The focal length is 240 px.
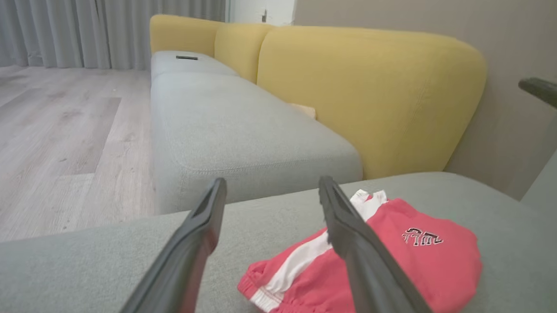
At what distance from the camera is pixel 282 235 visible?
301 millimetres

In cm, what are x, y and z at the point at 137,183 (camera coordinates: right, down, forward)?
(-58.1, 10.9, 94.1)

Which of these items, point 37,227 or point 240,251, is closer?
point 240,251

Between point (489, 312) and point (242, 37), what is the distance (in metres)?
1.839

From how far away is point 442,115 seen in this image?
670 mm

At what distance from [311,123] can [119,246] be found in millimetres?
684

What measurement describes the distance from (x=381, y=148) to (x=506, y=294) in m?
0.503

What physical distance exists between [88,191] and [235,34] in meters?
1.510

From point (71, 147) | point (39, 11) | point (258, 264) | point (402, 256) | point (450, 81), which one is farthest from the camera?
point (39, 11)

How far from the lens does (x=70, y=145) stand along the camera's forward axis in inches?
44.38

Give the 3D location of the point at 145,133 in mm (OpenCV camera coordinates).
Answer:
(-784, -137, 1360)

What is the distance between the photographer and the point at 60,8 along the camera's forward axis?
2437 mm

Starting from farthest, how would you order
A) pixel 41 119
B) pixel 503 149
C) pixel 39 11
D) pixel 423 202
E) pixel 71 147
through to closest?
pixel 39 11 > pixel 41 119 > pixel 71 147 > pixel 503 149 > pixel 423 202

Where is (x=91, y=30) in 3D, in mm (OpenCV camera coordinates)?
(-2196, -1489, 2654)

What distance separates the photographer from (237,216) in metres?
0.329

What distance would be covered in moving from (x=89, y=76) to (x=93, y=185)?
220.4 cm

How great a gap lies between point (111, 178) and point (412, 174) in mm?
1086

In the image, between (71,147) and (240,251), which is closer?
(240,251)

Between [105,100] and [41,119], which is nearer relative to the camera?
[41,119]

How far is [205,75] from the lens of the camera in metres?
1.234

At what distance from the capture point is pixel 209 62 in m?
1.749

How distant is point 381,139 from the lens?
2.361 ft

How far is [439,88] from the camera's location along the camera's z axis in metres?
0.621
